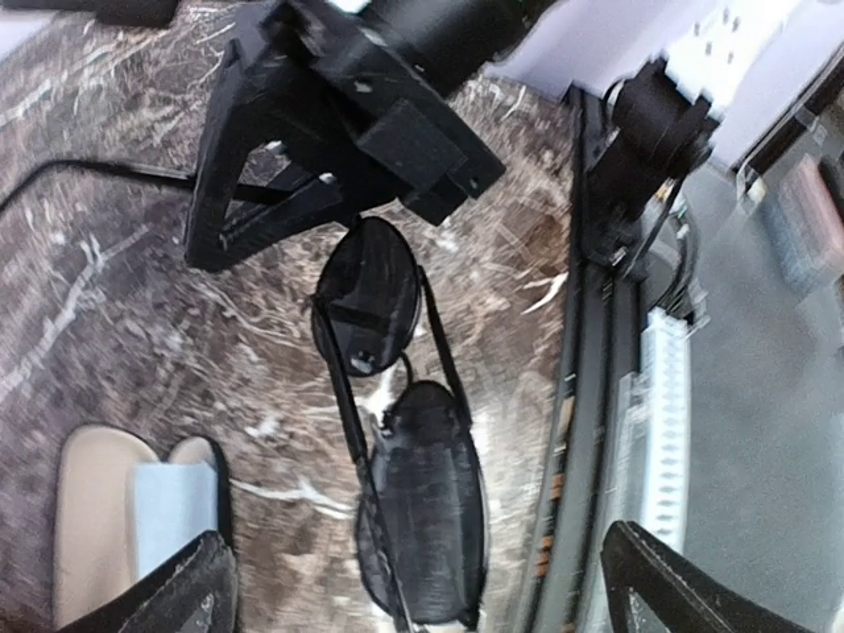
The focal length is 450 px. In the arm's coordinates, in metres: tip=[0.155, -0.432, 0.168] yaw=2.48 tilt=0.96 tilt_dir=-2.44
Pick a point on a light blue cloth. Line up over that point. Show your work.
Light blue cloth: pixel (174, 493)
Spot straight below the gripper: (343, 552)
Error right in the picture ≈ -0.093 m
Error up in the picture ≈ 0.022 m
Picture right, in the arm's axes = (cos(yaw), sin(yaw)) = (cos(2.48), sin(2.48)) = (-0.789, 0.614)
Picture up, in the arm's axes = (-sin(yaw), cos(yaw)) = (-0.614, -0.789)
Move = error right × picture right + error up × picture up = -0.093 × (-0.789, 0.614) + 0.022 × (-0.614, -0.789) = (0.060, -0.074) m
Target = tip + move = (0.155, -0.432) + (0.060, -0.074) = (0.215, -0.506) m
Length of the move = √(0.060² + (-0.074)²) = 0.095 m
Lined up to begin with (within 0.02 m)? 0.095 ≥ 0.02, so no
